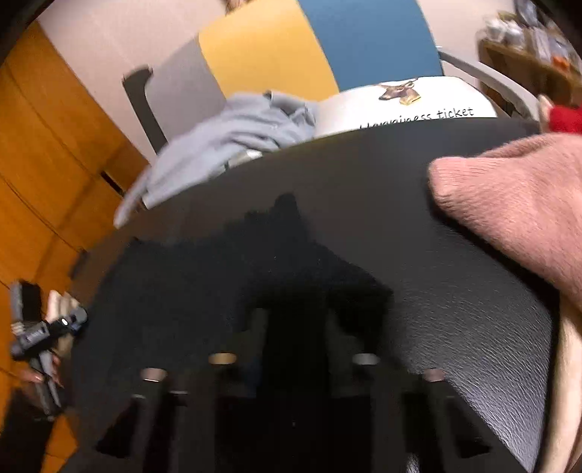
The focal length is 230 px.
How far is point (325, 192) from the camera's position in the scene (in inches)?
8.76

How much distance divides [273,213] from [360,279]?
11.9 cm

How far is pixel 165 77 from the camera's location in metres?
0.694

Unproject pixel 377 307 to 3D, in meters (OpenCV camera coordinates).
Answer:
(0.055, 0.045, 0.136)

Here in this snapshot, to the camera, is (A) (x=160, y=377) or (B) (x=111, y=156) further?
(B) (x=111, y=156)

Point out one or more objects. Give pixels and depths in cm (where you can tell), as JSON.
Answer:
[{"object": "black mat", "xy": [461, 309], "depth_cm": 10.8}, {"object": "grey garment", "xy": [232, 129], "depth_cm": 60.7}, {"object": "pink knit", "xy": [517, 201]}]

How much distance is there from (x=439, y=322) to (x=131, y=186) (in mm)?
1524

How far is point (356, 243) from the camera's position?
173mm

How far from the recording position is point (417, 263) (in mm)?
141

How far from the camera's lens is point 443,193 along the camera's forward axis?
0.461ft

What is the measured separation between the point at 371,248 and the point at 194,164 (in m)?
0.626

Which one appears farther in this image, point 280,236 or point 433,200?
point 280,236

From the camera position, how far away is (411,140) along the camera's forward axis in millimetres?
219

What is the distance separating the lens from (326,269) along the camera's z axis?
16.7cm

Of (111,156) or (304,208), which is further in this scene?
(111,156)

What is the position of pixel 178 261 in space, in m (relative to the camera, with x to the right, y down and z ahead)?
(-0.140, 0.030, 0.262)

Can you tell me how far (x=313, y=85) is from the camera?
0.649m

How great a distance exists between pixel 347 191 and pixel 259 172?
142 millimetres
